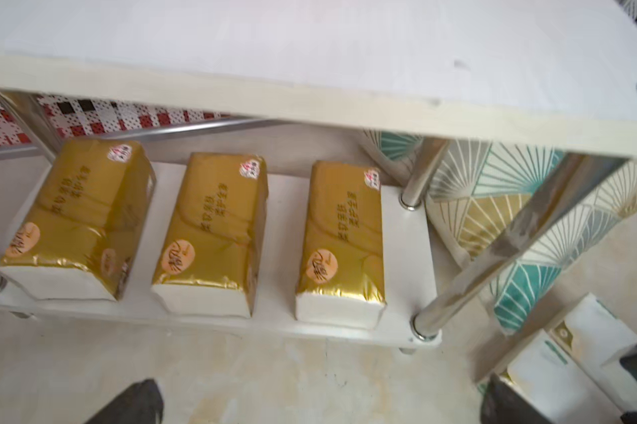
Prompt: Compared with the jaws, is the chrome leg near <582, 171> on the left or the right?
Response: Right.

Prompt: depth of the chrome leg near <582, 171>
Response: 161 mm.

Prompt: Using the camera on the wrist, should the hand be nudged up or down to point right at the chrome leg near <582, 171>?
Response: Up.

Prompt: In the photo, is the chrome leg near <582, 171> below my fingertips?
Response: No.

